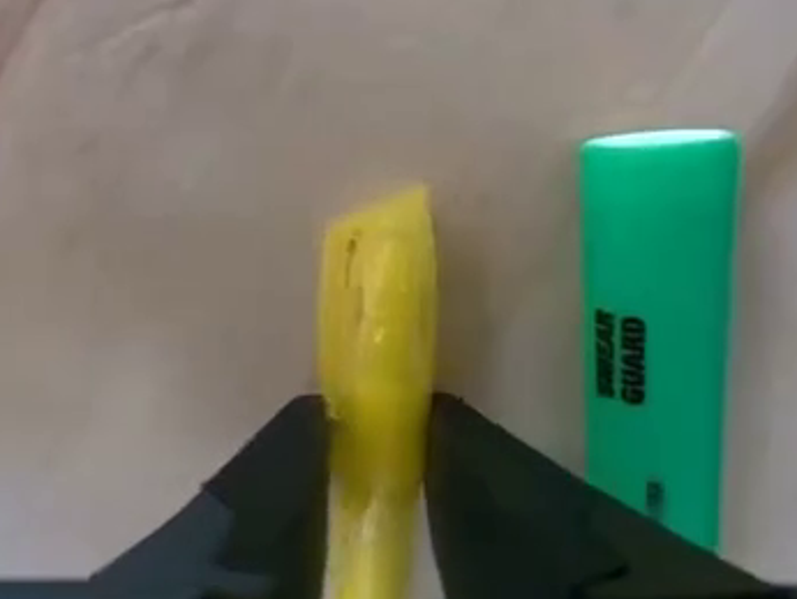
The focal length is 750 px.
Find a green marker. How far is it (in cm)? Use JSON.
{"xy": [659, 176], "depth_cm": 8.5}
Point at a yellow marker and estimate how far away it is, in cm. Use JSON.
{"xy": [375, 322], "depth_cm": 9.4}
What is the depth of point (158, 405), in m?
0.111
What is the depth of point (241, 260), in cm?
10.5
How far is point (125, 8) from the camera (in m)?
0.095
